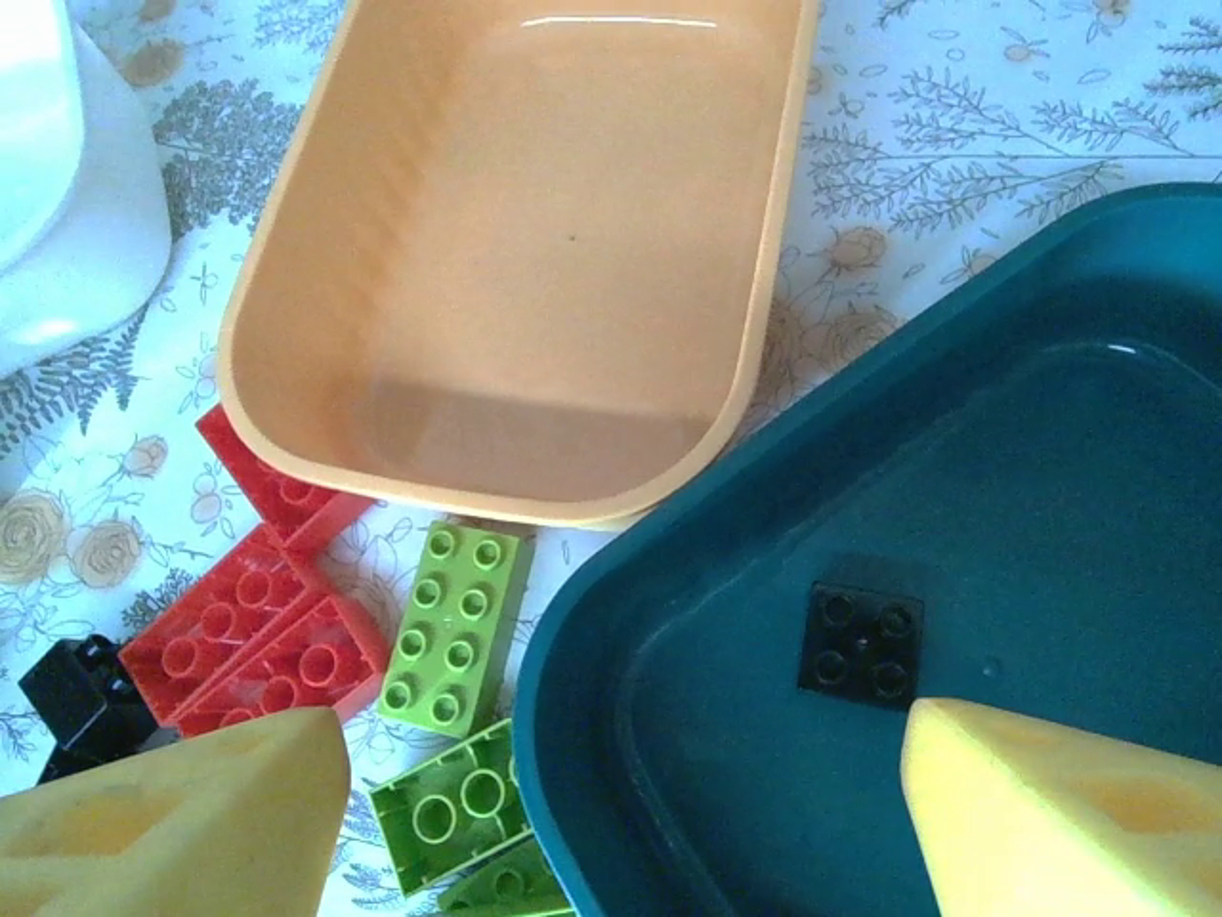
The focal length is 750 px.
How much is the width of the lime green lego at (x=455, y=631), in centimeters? 3.4
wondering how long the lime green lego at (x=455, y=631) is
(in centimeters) 6.2
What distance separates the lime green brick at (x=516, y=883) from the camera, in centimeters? 21.3
